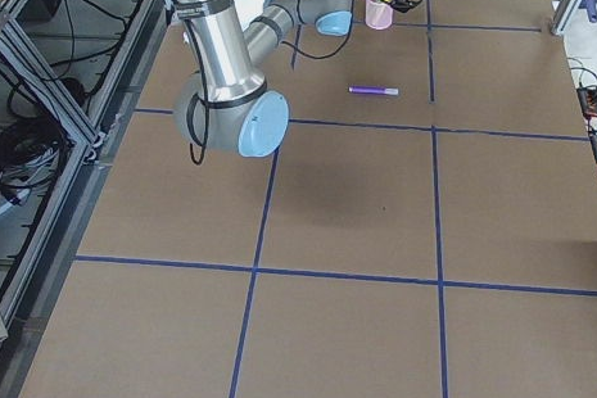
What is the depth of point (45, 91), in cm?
180.9
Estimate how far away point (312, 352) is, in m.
0.932
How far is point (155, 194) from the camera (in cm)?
113.2
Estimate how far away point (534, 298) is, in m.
0.991
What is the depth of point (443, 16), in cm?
150.2
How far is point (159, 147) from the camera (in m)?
1.210
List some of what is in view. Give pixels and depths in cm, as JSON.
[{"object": "purple highlighter pen", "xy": [367, 90], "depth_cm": 130.8}]
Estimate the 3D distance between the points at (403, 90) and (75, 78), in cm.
176.5
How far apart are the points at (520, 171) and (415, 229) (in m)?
0.315
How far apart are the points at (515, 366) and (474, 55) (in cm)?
84.0
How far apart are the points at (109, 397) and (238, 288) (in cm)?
29.5
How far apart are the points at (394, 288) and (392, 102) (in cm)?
51.0
